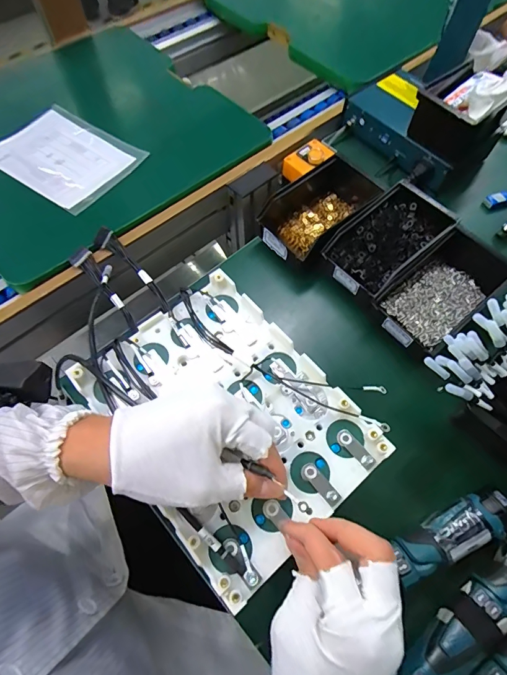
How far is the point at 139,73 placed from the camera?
811mm

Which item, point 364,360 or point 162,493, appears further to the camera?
point 364,360

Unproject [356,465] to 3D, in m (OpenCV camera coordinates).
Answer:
(0.086, 0.107, 0.315)

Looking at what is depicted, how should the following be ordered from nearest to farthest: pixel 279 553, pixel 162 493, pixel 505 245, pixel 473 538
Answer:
pixel 162 493
pixel 279 553
pixel 473 538
pixel 505 245

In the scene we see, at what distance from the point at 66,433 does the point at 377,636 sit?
0.224m

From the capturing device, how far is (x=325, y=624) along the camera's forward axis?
0.224 meters

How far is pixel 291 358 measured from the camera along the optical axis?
0.358m

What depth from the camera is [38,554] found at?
365 millimetres

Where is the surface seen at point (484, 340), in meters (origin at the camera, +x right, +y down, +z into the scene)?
(0.247, 0.004, 0.403)

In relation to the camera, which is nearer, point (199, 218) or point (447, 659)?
point (447, 659)

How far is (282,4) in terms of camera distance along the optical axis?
113.0cm

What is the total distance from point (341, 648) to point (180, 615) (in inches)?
12.99

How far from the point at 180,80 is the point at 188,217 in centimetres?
32.4

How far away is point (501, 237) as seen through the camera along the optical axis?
0.610 metres

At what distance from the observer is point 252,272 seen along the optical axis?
59.2 centimetres

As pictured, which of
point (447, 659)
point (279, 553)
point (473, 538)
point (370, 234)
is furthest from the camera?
point (370, 234)

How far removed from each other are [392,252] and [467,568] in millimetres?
390

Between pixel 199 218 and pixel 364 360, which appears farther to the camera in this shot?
pixel 199 218

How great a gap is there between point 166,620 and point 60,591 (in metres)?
0.166

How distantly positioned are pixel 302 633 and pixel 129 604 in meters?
0.278

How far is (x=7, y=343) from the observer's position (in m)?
0.527

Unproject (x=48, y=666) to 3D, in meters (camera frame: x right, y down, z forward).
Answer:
(-0.151, 0.242, 0.277)

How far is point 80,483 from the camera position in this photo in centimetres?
26.7
